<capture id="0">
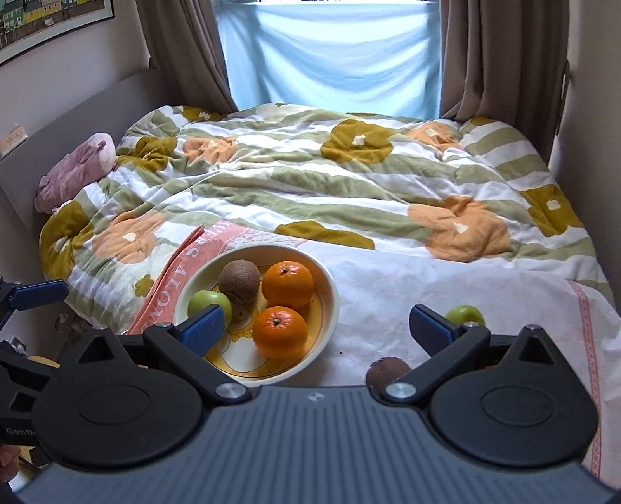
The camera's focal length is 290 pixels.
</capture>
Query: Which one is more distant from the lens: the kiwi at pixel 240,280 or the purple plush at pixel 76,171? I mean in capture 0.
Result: The more distant is the purple plush.
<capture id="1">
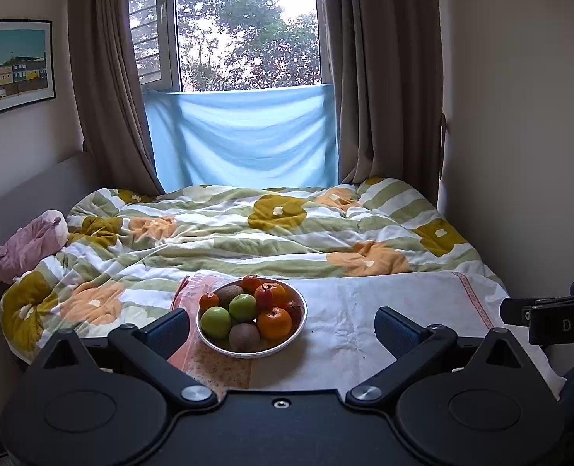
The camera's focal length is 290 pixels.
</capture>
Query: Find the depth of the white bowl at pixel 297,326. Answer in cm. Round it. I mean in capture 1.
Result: 48 centimeters or so.
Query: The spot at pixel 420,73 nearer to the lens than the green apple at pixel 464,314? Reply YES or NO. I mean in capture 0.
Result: NO
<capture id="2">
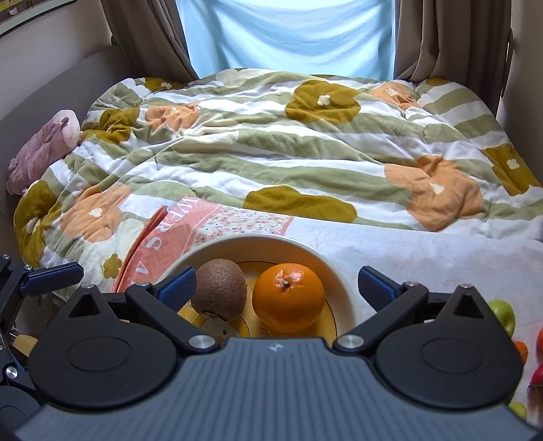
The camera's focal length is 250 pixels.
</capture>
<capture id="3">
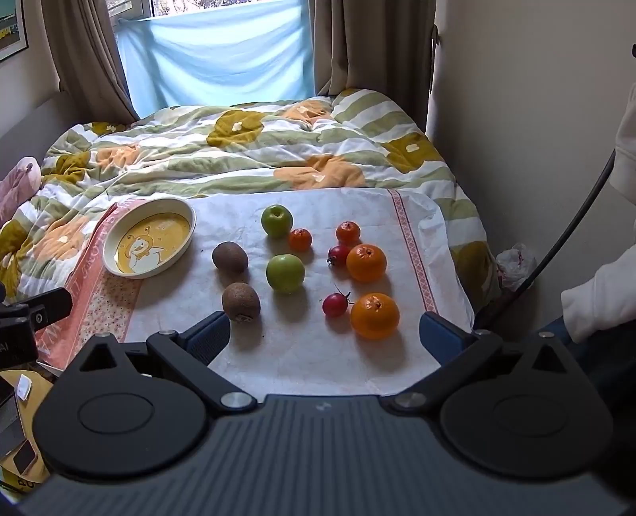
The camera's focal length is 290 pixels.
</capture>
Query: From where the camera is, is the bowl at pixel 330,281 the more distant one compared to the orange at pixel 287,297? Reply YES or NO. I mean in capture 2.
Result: YES
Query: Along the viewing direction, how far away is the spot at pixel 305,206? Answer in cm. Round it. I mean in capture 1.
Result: 123 centimeters from the camera.
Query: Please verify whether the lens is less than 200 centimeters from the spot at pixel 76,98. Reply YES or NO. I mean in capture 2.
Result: YES
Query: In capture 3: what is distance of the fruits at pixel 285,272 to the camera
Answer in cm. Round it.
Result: Somewhere near 40 centimeters.
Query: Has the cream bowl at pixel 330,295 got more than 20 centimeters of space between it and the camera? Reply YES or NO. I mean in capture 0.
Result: YES
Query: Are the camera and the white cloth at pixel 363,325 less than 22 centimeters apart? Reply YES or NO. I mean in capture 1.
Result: NO
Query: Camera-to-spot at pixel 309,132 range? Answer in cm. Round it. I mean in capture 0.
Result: Close to 107 centimeters.
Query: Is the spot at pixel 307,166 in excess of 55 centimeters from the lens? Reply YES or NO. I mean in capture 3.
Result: YES
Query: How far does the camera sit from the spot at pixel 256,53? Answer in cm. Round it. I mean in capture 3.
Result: It's about 139 centimeters away.
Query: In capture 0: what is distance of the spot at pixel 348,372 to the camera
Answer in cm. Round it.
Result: The depth is 29 centimeters.
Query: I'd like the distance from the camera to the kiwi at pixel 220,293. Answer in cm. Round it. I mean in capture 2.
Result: Roughly 21 centimeters from the viewpoint.
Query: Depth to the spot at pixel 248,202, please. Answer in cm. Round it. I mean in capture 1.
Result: I'd estimate 137 centimeters.
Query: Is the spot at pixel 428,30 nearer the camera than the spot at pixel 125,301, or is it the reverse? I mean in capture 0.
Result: Closer: the spot at pixel 125,301
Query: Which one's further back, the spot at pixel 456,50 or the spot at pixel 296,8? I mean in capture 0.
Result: The farther one is the spot at pixel 296,8.
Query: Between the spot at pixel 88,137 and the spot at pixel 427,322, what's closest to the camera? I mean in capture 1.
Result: The spot at pixel 427,322 is closer.
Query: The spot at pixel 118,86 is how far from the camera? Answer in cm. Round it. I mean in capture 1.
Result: Maybe 130 centimeters.
